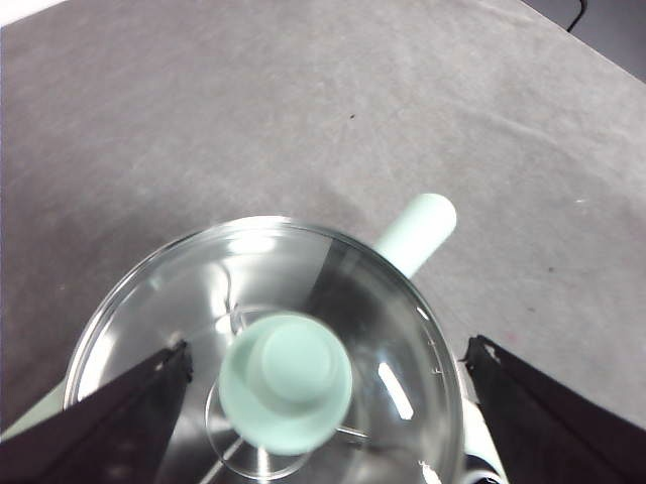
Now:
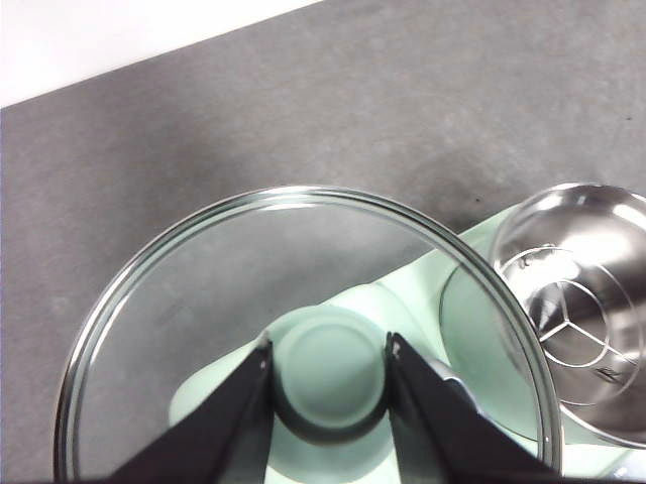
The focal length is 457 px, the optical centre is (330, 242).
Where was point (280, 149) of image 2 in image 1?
out of view
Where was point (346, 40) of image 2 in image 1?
out of view
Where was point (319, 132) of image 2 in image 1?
out of view
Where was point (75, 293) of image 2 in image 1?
out of view
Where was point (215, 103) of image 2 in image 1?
out of view
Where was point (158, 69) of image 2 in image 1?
out of view
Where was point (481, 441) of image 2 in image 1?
on the gripper
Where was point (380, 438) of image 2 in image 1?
moved
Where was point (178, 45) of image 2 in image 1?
out of view
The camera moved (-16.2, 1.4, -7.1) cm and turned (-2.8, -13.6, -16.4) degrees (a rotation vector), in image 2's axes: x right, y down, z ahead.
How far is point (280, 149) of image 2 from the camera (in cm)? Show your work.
In image 1: out of view, so can't triangulate
Estimated depth: about 43.9 cm
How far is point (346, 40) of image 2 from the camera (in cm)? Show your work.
In image 1: out of view, so can't triangulate
Estimated depth: about 50.0 cm
